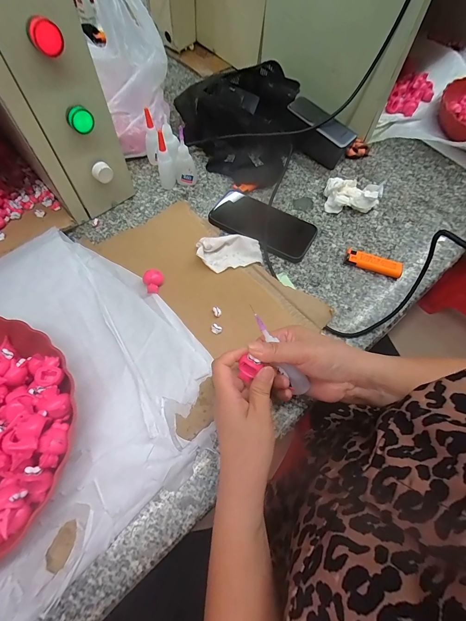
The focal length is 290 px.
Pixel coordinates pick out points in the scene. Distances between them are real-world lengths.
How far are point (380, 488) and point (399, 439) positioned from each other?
0.145ft

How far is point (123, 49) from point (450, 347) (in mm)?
1484

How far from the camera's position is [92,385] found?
32.8cm

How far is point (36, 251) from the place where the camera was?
39.0 centimetres

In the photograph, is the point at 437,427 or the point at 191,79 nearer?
the point at 437,427

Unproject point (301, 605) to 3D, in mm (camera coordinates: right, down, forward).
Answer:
(46, 198, 193)

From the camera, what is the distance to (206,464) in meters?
0.306

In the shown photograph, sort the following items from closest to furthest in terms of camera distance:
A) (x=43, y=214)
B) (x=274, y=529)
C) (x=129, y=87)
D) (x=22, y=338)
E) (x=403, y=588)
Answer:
1. (x=403, y=588)
2. (x=22, y=338)
3. (x=274, y=529)
4. (x=43, y=214)
5. (x=129, y=87)

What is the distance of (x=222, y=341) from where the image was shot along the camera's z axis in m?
0.362

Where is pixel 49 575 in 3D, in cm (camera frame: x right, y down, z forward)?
(-16.0, 23.1, 25.1)

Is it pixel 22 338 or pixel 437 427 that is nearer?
pixel 437 427

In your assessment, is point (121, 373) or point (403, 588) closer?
point (403, 588)

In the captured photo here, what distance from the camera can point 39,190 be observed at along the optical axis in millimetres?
454

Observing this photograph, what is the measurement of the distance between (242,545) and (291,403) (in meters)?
0.147

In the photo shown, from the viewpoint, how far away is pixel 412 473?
20.5 centimetres

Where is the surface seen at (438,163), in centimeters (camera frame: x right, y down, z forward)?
(40.2, -28.8, 56.7)

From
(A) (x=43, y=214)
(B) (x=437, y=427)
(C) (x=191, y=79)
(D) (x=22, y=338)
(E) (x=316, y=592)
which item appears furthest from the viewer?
(C) (x=191, y=79)

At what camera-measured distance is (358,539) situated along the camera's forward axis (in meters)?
0.193

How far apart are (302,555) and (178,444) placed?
0.485 ft

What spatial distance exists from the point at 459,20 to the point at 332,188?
611mm

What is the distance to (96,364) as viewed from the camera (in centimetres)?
33.7

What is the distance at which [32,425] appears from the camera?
250 mm

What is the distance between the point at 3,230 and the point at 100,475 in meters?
0.371
